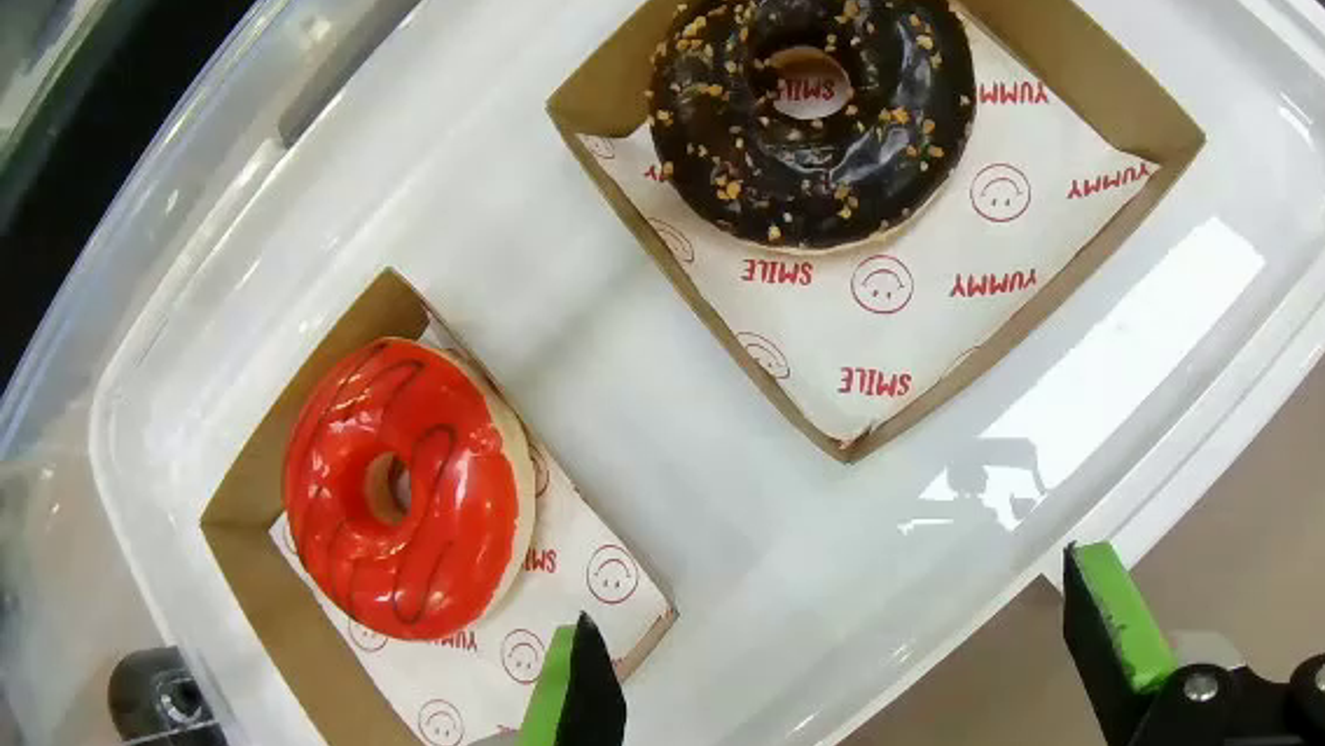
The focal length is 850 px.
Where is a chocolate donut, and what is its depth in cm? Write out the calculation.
Location: (781, 181)
Endpoints: (648, 97), (973, 97)
Apparent span = 973 - 648 = 325 px
Actual span: about 9.0 cm
Depth = focal length * actual span / apparent span = 850 * 9.0 / 325 = 23.5 cm
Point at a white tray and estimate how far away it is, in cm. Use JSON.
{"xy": [823, 581], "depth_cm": 23.6}
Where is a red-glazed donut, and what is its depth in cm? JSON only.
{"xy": [398, 405], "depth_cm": 23.7}
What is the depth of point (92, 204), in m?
0.079
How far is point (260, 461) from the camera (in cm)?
25.9
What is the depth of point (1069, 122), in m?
0.231
